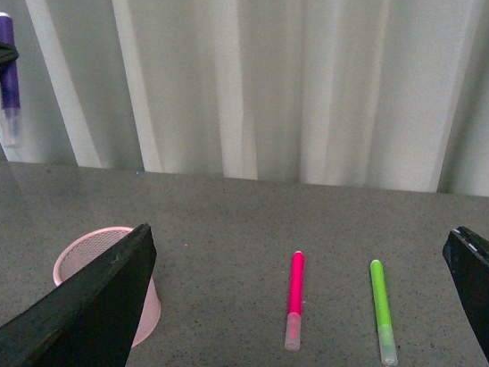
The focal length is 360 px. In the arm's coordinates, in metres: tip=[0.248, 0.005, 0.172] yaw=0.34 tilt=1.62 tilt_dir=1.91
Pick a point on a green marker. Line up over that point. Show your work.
Green marker: at (388, 339)
Going straight down, the gripper lands: below the picture
Gap right in the picture ≈ 0.109 m
Gap up in the picture ≈ 0.160 m
Picture right, in the arm's axes = (cos(yaw), sin(yaw)) = (cos(0.34), sin(0.34)) = (0.943, 0.333)
Picture up, in the arm's axes = (-sin(yaw), cos(yaw)) = (-0.333, 0.943)
Move = gap right × picture right + gap up × picture up = 0.109 × (0.943, 0.333) + 0.160 × (-0.333, 0.943) = (0.050, 0.187) m
New position = tip + move = (0.248, 0.005) + (0.050, 0.187) = (0.298, 0.192) m
Length of the move = √(0.050² + 0.187²) = 0.194 m
Lined up before moving (within 0.02 m)? 0.194 ≥ 0.02, so no
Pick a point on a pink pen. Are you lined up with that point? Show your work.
Pink pen: at (297, 264)
Going straight down, the gripper lands: below the picture
Gap right in the picture ≈ 0.023 m
Gap up in the picture ≈ 0.263 m
Picture right, in the arm's axes = (cos(yaw), sin(yaw)) = (cos(0.34), sin(0.34)) = (0.943, 0.333)
Picture up, in the arm's axes = (-sin(yaw), cos(yaw)) = (-0.333, 0.943)
Move = gap right × picture right + gap up × picture up = 0.023 × (0.943, 0.333) + 0.263 × (-0.333, 0.943) = (-0.066, 0.256) m
New position = tip + move = (0.248, 0.005) + (-0.066, 0.256) = (0.182, 0.261) m
Length of the move = √((-0.066)² + 0.256²) = 0.264 m
Lined up (within 0.02 m)? 0.264 ≥ 0.02, so no
